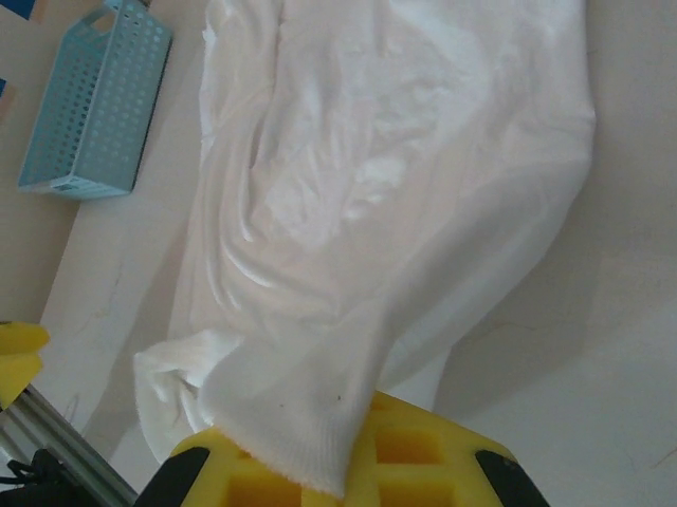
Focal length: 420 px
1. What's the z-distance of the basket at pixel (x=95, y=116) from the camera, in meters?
0.540 m
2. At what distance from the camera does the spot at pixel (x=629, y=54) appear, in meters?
0.261 m
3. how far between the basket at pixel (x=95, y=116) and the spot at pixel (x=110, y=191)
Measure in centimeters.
10.4 cm
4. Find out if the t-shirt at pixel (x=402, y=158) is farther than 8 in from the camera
yes
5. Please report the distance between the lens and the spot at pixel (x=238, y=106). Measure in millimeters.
493 mm
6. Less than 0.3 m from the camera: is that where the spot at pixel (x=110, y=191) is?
no
